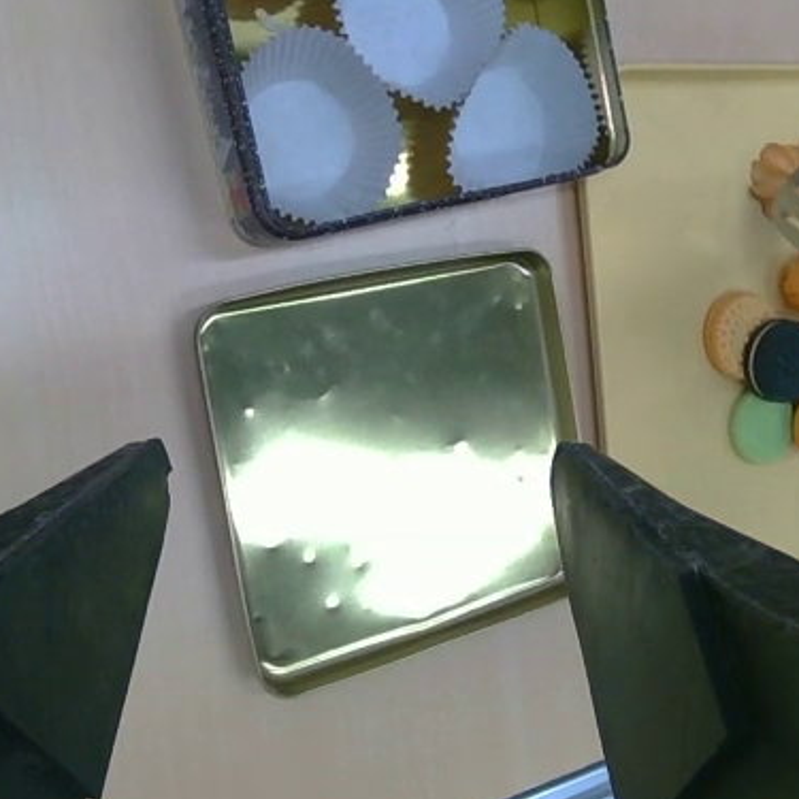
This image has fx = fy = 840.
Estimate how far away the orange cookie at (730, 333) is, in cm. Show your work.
Actual span ≈ 4.5 cm
Endpoints: (715, 366), (749, 293)
Span in pixels = √((749 − 715)² + (366 − 293)²) = 81 px
Distance = focal length × actual span / span in pixels = 840 × 4.5 / 81 = 46.7 cm
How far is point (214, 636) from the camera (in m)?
0.36
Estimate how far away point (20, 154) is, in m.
0.32
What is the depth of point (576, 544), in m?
0.14
